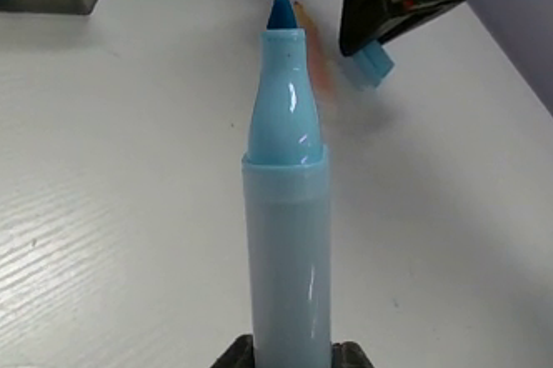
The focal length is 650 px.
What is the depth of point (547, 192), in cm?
58.7
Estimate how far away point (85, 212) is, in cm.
30.5
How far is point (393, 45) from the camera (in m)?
0.541
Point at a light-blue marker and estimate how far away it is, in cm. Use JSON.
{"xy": [283, 164], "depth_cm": 10.4}
